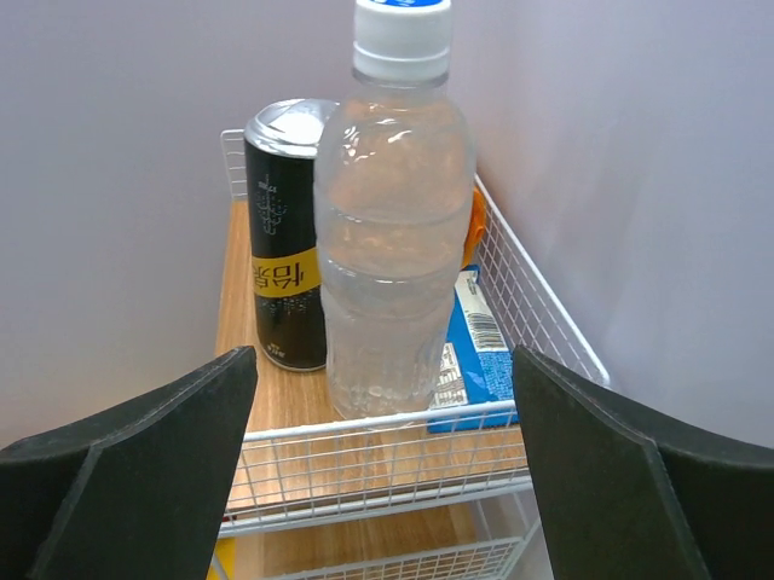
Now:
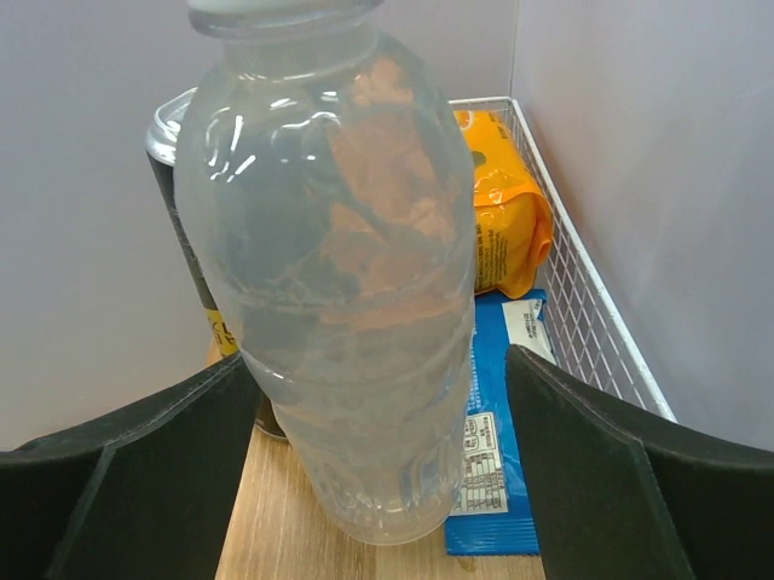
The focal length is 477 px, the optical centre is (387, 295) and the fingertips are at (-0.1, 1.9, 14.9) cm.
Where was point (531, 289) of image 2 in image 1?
[469, 264]
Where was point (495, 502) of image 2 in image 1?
[458, 397]
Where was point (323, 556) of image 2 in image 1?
[343, 441]
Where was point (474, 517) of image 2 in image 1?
[445, 408]
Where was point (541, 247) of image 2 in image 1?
[476, 231]
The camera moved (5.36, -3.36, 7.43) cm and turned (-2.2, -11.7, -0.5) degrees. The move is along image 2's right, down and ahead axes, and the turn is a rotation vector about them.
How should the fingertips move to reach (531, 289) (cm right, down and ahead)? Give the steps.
Match in image 1: (469, 264)
Lens distortion: small
With the camera's turn undone = (469, 264) rotated by (2.2, 11.7, 0.5) degrees = (575, 244)
Disparity in y = 244 - 289 = -45 px
Pixels from centre = 244 - 295 = -51 px
Depth = (focal length * move down - pixels from centre * move ahead) / disparity = (477 * (-3.36) - (-51) * 7.43) / (-45) = (-1602.72 - (-378.93)) / (-45) = -1223.79 / (-45) = 27.2 cm
Right of the camera = (x - centre x) * depth / focal length = (531 - 387) * 27.2 / 477 = 8.2 cm
Down from the camera = (y - centre y) * depth / focal length = (289 - 295) * 27.2 / 477 = -0.3 cm
Offset = (right, down, depth) - fingertips = (8.2, -0.3, 27.2) - (-0.1, 1.9, 14.9) = (8.3, -2.2, 12.3) cm
Is that point where the fingertips would close? no
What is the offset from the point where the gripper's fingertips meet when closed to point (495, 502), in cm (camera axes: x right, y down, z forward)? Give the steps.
Match in image 1: (458, 397)
Lens distortion: small
With the camera's turn undone = (458, 397) rotated by (2.2, 11.7, 0.5) degrees = (560, 384)
Disparity in y = 384 - 502 = -118 px
Pixels from centre = 384 - 295 = 89 px
Depth = (focal length * move down - pixels from centre * move ahead) / disparity = (477 * (-3.36) - 89 * 7.43) / (-118) = (-1602.72 - 661.27) / (-118) = -2263.99 / (-118) = 19.2 cm
Right of the camera = (x - centre x) * depth / focal length = (495 - 387) * 19.2 / 477 = 4.3 cm
Down from the camera = (y - centre y) * depth / focal length = (502 - 295) * 19.2 / 477 = 8.3 cm
Offset = (right, down, depth) - fingertips = (4.3, 8.3, 19.2) - (-0.1, 1.9, 14.9) = (4.4, 6.4, 4.3) cm
Is that point where the fingertips would close? no
